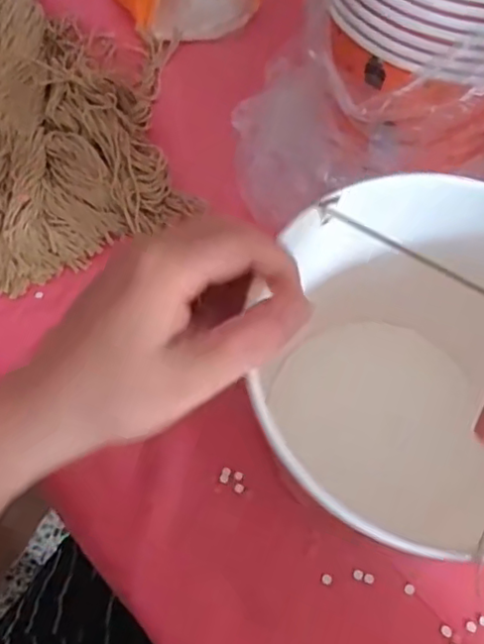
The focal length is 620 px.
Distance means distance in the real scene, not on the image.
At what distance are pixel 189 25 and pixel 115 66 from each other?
7.6 cm

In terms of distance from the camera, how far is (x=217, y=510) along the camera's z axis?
0.35 metres

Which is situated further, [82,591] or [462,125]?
[82,591]

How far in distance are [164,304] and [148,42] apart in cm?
41.1

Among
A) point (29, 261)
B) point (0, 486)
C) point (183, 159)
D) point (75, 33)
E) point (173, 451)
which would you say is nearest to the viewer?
point (0, 486)

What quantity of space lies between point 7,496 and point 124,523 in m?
0.10

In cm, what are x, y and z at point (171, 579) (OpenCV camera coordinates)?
(-3.9, 14.0, 33.4)

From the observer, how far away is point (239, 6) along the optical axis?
1.871ft

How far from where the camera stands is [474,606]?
1.090 feet

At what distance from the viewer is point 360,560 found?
0.34 metres

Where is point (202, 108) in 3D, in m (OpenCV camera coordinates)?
(-0.032, -0.172, 0.512)

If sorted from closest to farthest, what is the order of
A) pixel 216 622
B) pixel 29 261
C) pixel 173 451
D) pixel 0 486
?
pixel 0 486 < pixel 216 622 < pixel 173 451 < pixel 29 261

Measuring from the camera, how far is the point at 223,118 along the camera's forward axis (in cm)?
50.0

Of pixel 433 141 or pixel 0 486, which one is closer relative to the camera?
pixel 0 486

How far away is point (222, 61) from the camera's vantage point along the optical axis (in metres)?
0.54

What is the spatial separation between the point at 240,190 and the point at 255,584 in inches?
10.48

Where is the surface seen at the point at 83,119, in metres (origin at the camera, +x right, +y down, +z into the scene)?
(-0.115, -0.146, 0.456)

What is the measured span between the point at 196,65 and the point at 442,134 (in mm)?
245

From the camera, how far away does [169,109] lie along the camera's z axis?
51.8 centimetres

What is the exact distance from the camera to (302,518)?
355 millimetres

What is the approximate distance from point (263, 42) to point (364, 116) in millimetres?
238

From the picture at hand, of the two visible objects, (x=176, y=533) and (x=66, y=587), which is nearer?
(x=176, y=533)

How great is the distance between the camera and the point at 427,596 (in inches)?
13.17
